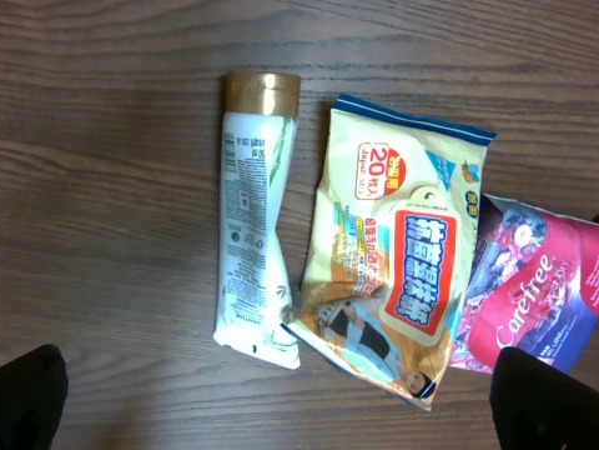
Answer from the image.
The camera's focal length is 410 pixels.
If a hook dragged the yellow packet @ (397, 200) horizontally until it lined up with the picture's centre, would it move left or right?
left
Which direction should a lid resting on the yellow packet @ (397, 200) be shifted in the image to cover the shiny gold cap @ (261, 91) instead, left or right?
left
